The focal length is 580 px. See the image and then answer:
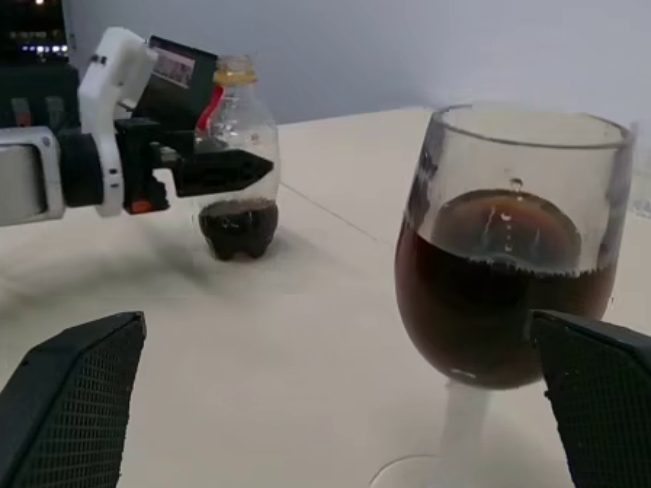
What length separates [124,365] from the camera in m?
0.088

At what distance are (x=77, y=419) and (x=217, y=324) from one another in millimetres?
327

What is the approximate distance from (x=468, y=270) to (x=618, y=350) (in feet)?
0.359

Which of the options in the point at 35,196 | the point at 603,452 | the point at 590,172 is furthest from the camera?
the point at 35,196

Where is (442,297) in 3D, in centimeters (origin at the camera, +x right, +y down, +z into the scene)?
(3.9, 1.8, 19.6)

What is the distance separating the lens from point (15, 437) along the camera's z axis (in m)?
0.058

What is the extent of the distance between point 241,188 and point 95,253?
139 millimetres

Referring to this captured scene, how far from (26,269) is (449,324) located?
0.367 metres

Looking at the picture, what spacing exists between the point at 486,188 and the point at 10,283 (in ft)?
1.213

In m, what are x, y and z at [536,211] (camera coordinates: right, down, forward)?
(0.065, -0.010, 0.184)

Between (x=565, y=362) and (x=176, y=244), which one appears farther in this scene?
(x=176, y=244)

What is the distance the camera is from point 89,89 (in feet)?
1.238

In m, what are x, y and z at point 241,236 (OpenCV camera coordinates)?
(-0.067, -0.006, 0.463)

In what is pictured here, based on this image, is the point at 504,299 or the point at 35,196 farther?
the point at 35,196

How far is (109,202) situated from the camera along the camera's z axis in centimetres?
39.0

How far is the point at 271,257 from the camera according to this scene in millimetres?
478

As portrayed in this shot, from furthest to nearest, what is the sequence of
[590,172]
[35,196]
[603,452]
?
[35,196] > [590,172] > [603,452]

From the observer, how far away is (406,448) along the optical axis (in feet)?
0.989

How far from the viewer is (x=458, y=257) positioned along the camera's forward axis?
0.191 m

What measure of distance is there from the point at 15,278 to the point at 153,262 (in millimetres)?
105

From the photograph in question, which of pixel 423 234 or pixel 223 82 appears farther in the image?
pixel 223 82

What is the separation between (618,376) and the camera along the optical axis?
0.261 ft

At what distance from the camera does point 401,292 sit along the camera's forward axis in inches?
8.55
